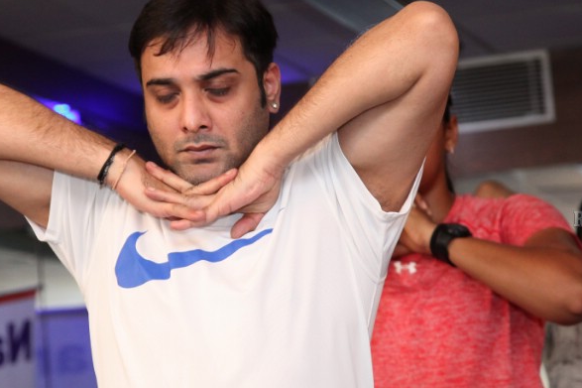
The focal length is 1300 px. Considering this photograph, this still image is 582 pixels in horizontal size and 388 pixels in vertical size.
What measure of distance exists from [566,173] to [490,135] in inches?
16.6

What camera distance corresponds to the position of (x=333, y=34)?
17.1 ft

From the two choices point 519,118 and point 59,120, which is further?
point 519,118

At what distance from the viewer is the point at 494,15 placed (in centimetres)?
513

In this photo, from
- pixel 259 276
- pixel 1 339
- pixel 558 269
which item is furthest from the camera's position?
pixel 1 339

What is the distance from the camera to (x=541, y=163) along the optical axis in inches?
224

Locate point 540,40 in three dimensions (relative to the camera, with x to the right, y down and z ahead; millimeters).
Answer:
(1058, -652, 5577)

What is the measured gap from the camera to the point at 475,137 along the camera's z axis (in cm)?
577

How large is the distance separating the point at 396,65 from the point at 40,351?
477cm

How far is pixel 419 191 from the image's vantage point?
2560 mm

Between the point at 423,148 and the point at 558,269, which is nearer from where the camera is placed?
the point at 423,148

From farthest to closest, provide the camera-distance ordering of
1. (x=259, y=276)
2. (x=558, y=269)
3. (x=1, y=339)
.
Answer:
(x=1, y=339), (x=558, y=269), (x=259, y=276)

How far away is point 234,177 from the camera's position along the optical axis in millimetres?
1674

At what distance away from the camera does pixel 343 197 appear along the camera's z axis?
67.5 inches

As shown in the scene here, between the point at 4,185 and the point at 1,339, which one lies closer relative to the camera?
the point at 4,185

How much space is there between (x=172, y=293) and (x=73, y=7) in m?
3.19

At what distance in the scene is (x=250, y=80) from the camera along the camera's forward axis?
1794 mm

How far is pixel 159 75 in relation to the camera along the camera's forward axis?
1.75 meters

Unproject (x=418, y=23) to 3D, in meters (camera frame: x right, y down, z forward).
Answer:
(0.16, -0.22, 1.67)

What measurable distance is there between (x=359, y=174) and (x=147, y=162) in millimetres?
285

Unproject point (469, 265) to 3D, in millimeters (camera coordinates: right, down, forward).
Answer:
(308, 123, 2270)

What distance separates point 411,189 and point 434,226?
0.62 meters

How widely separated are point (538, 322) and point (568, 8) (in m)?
2.95
